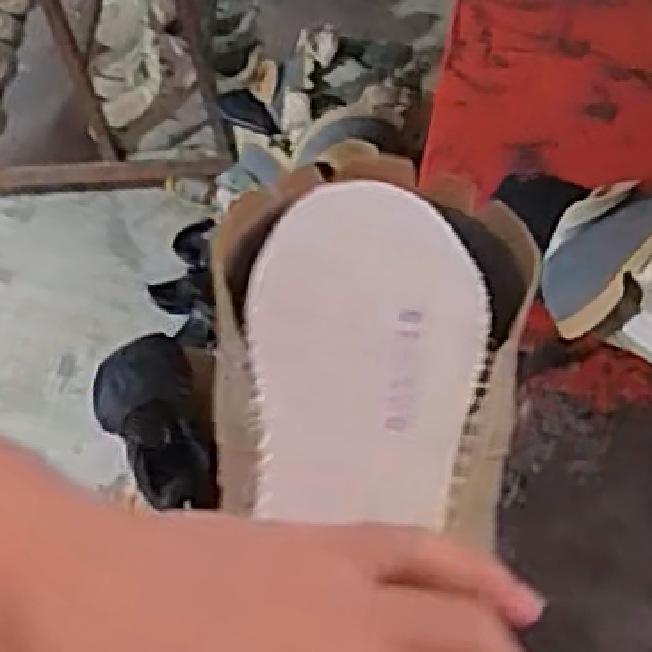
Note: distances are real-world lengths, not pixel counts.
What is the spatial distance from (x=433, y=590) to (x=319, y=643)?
38 mm

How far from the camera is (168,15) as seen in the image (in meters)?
1.658

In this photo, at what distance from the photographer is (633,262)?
2.187 feet

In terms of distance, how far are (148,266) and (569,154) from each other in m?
0.982

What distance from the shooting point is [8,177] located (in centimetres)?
168.8

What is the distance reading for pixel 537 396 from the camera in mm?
750

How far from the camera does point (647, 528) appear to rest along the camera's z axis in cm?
69.7

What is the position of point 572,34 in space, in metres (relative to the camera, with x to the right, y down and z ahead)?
(0.218, -0.257, 0.920)

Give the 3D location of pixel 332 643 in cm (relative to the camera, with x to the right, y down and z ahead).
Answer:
(0.2, 7.9, 28.3)

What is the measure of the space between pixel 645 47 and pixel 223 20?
0.928m

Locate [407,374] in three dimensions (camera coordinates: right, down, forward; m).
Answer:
(0.028, 0.016, 0.370)

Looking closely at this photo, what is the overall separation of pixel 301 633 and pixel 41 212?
1.629 meters

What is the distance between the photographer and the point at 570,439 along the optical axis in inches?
28.74

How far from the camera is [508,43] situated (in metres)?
0.926

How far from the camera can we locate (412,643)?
287 mm

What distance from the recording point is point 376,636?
28.7 cm
